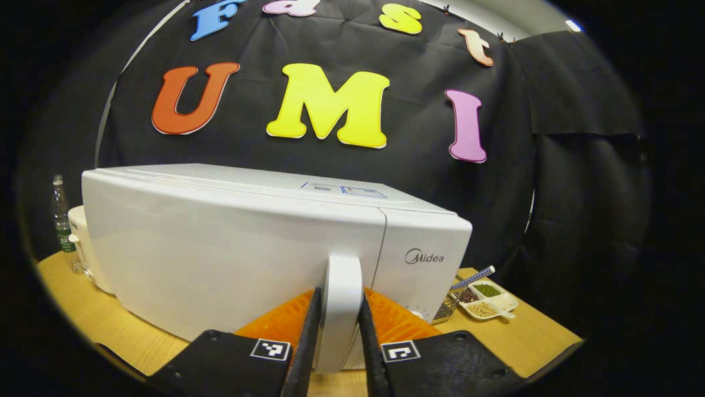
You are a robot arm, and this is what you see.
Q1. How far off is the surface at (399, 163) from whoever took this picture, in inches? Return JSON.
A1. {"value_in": 22.5}

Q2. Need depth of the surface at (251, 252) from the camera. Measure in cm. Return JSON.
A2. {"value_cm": 11.6}

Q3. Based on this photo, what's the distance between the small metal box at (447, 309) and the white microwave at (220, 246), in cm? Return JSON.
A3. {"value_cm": 36.8}

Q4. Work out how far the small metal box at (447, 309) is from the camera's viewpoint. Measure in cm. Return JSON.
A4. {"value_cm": 30.3}

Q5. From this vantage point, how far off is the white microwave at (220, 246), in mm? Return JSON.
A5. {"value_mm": 112}

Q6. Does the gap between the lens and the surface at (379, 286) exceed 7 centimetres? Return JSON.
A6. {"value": true}

